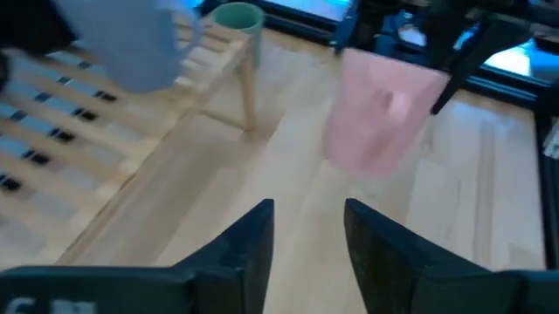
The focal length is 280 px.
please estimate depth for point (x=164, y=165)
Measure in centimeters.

43.2 cm

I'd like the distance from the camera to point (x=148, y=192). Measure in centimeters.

40.7 cm

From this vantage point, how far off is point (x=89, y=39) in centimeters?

23.1 cm

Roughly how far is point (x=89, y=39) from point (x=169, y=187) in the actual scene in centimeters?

22.9 cm

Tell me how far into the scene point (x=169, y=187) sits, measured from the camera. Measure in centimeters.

41.2 cm

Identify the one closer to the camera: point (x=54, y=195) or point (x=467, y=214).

point (x=54, y=195)

